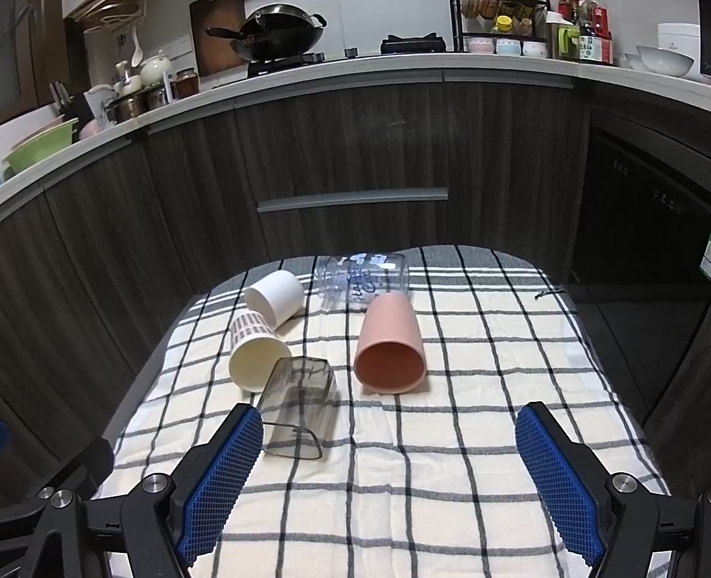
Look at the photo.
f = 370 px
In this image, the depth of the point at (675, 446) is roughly 43.4 cm.
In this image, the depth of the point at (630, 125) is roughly 57.2 cm.
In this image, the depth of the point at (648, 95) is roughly 47.4 cm.
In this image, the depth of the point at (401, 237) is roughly 112.5 cm.
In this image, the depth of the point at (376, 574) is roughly 22.6 cm.
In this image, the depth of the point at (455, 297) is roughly 51.3 cm.
